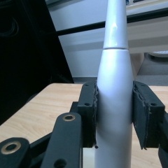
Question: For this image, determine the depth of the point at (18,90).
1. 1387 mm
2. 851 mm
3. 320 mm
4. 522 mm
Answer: 1.

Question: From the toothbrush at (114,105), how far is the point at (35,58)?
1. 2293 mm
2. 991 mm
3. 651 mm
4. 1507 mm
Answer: 4.

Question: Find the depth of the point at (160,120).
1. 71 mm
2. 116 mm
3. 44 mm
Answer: 1.

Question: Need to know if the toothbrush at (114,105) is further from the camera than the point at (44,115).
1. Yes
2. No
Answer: 2.

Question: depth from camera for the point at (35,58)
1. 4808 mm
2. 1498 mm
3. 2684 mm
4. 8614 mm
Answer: 2.

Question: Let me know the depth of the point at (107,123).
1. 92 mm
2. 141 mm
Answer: 1.

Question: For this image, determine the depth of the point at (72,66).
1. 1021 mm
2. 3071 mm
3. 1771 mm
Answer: 3.

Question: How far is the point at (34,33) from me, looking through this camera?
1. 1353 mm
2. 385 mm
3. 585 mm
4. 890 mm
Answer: 1.

